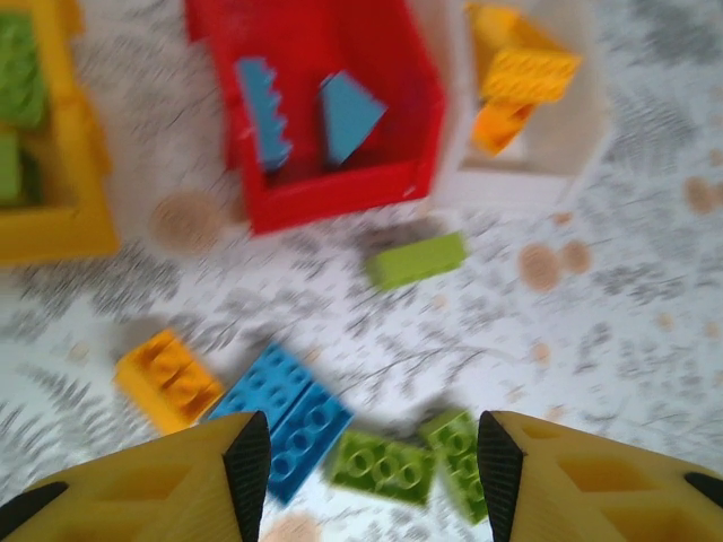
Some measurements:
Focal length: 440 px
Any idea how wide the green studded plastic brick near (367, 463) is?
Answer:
It's about 3.2 centimetres across.
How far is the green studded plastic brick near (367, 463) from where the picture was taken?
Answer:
Somewhere near 25.7 centimetres.
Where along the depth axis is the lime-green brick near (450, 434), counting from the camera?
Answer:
It's 27.8 centimetres away.
